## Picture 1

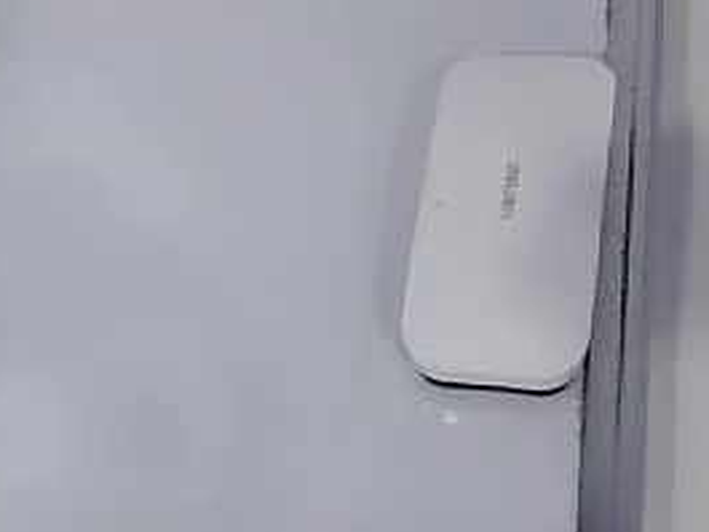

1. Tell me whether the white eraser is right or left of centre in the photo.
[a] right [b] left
[a]
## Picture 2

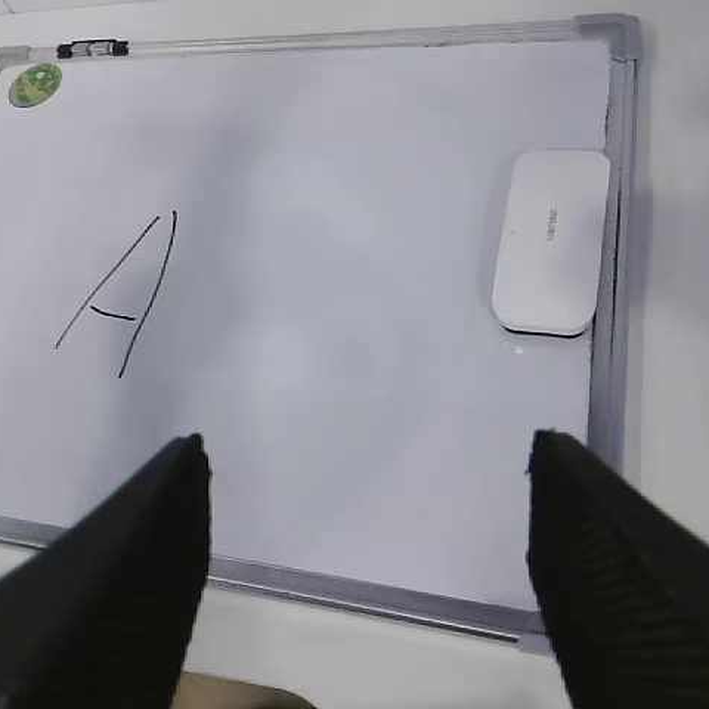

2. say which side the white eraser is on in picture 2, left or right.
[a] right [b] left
[a]
